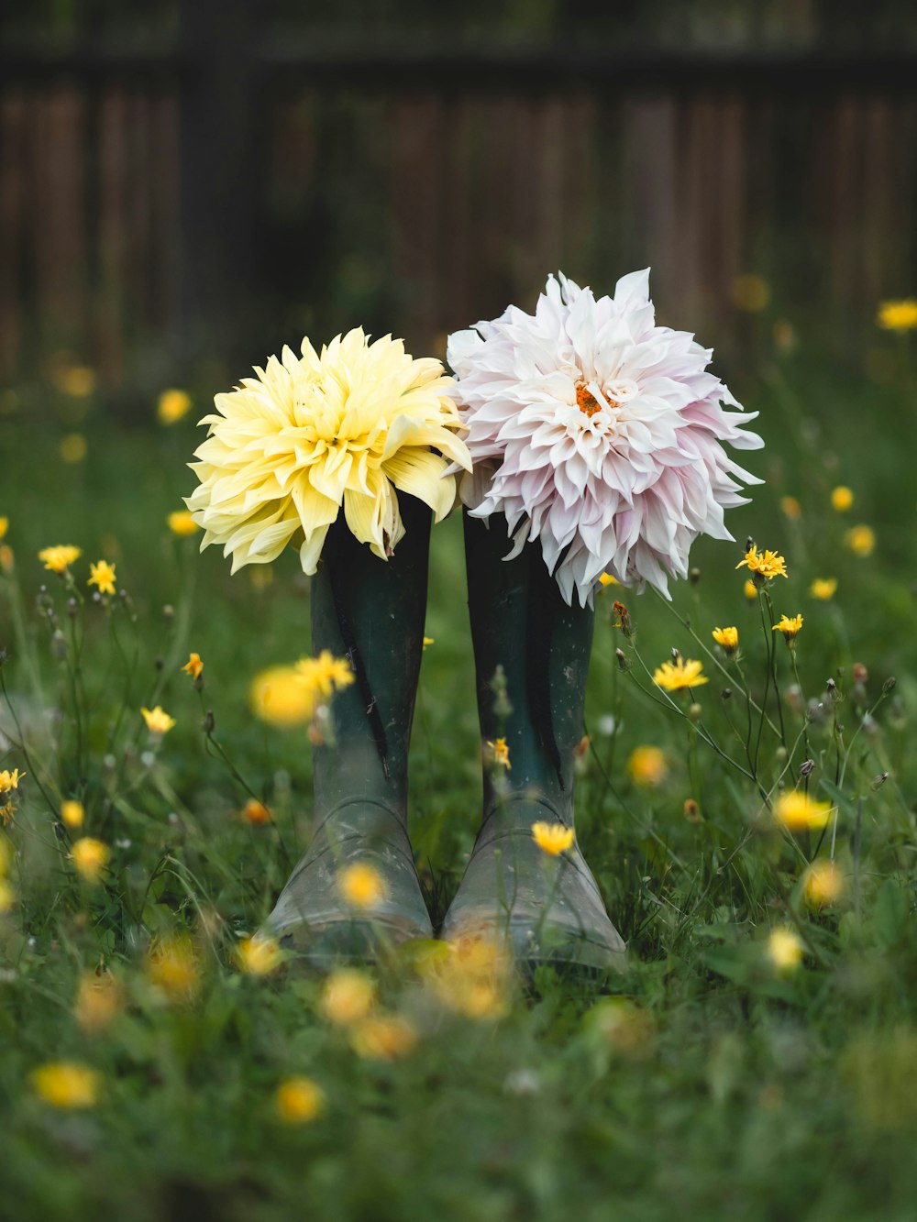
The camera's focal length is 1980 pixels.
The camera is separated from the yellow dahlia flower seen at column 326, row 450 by 1.24 m.
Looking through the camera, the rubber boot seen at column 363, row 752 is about 1.31 m away.
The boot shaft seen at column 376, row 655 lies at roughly 1.31 m from the camera.
